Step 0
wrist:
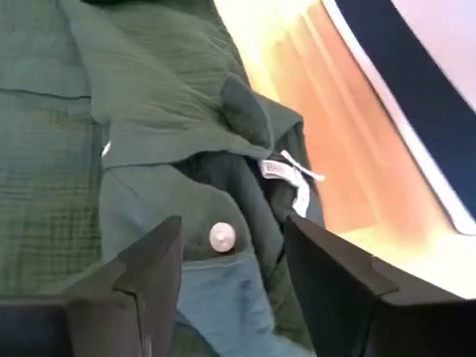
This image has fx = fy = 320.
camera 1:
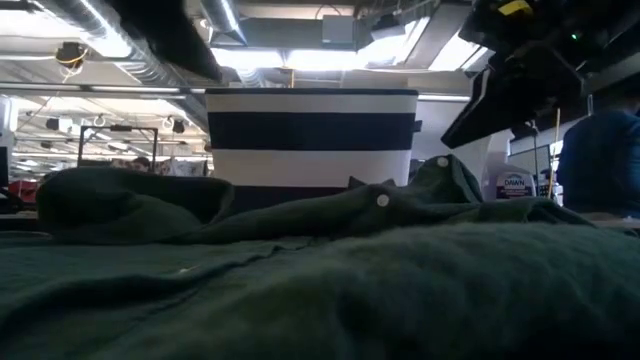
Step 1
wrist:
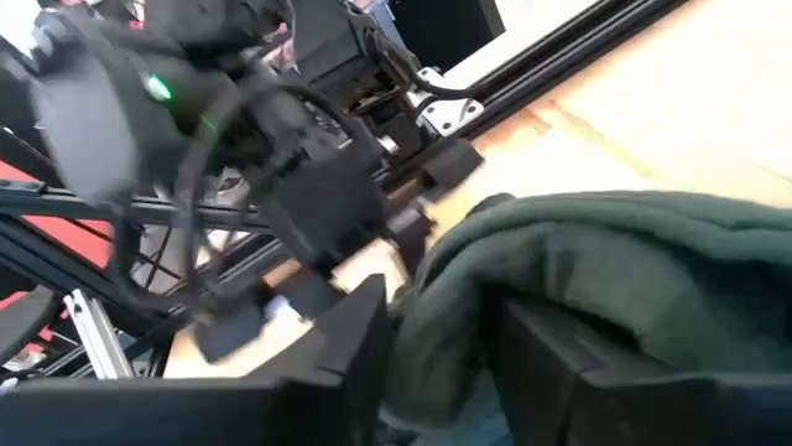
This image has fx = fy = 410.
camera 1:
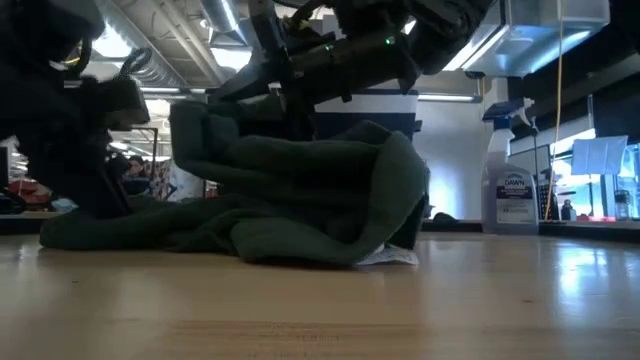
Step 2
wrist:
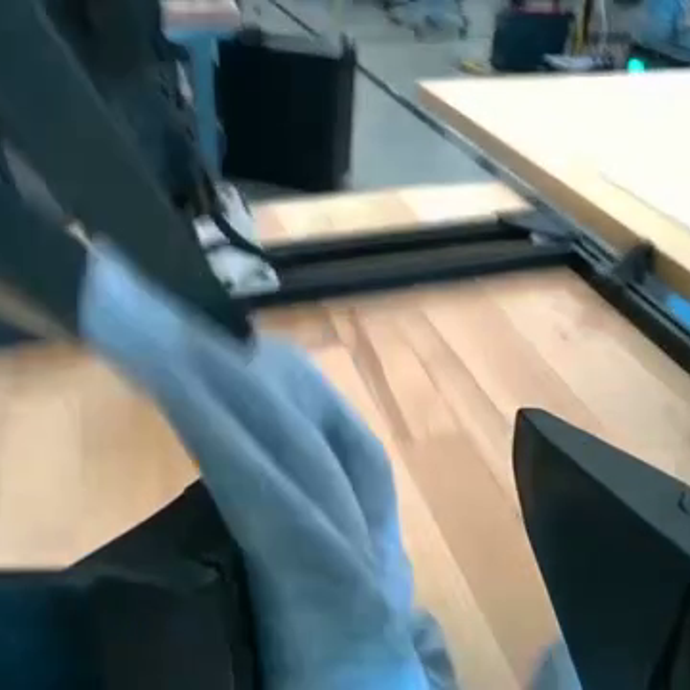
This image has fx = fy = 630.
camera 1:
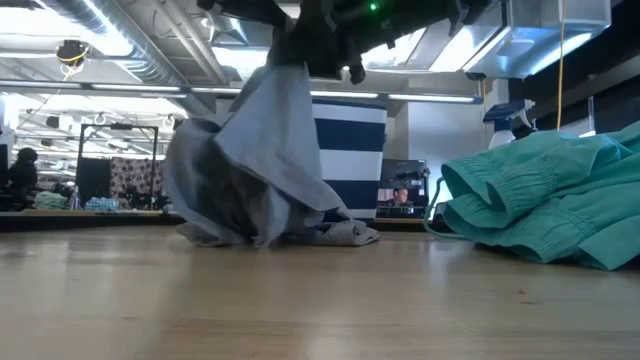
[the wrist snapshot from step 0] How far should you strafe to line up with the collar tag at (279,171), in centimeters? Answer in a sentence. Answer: Measured left/right from the fingertips, the collar tag at (279,171) sits 3.5 cm right.
